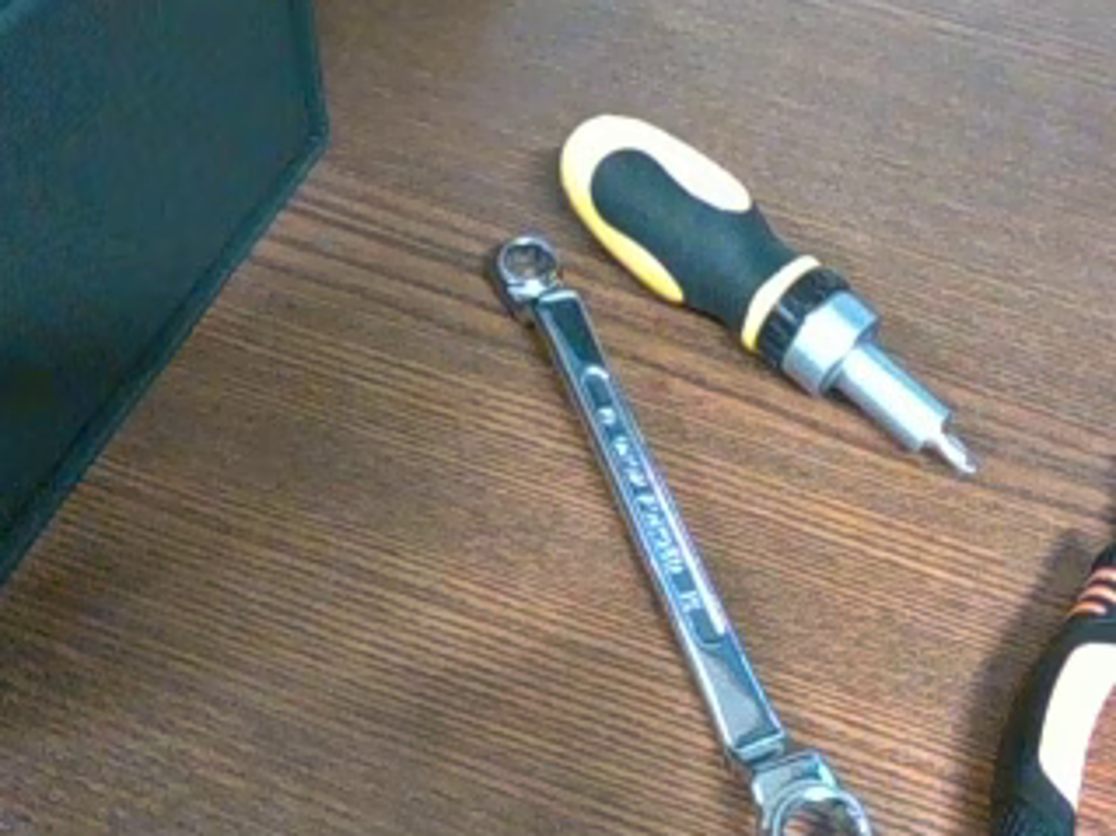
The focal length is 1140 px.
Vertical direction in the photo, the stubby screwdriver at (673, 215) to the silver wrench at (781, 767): down.
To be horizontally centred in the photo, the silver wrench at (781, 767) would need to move left.
